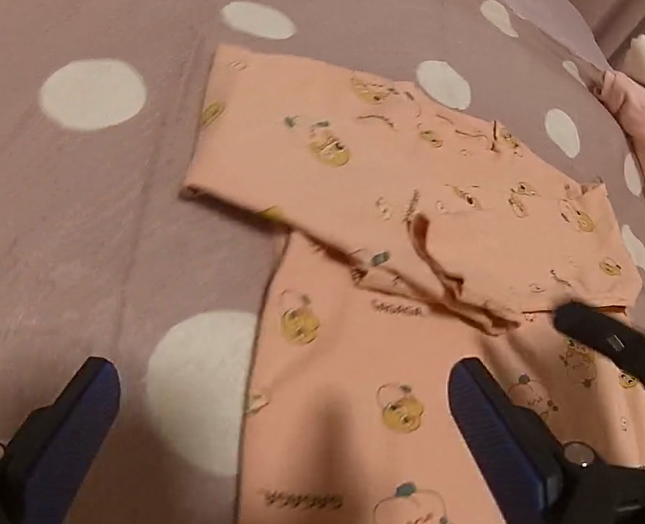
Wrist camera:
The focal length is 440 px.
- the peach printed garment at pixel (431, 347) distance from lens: 9.4 inches
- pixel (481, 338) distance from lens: 10.3 inches
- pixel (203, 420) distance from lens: 6.7 inches
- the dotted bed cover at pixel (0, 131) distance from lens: 7.6 inches
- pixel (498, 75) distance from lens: 18.6 inches
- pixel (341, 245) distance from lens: 9.2 inches
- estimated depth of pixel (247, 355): 7.6 inches
